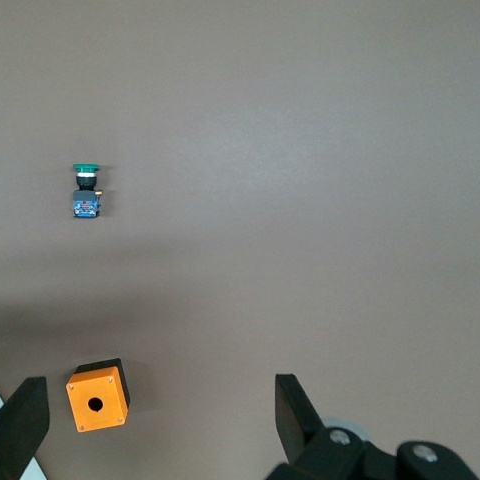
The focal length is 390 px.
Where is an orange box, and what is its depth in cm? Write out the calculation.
Location: (97, 387)
Edge pixels: (92, 363), (104, 427)
Size in the image = √((104 − 92)² + (427 − 363)²) = 65 px
True size ≈ 9.7 cm
Depth = focal length × true size / size in the image = 390 × 9.7 / 65 = 58.2 cm
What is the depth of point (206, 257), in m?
0.60
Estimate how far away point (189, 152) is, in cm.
58.3
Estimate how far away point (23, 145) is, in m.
0.58
